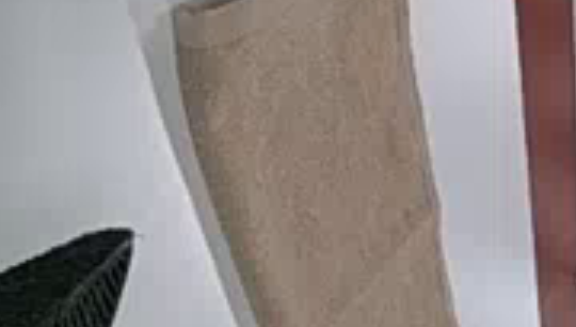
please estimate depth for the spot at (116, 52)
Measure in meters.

0.280

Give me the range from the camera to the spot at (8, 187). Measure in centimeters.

26.1

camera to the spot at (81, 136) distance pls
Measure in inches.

10.9

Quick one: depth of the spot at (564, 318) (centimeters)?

346.7

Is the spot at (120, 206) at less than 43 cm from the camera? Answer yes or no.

yes

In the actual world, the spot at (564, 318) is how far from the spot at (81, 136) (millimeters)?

3611

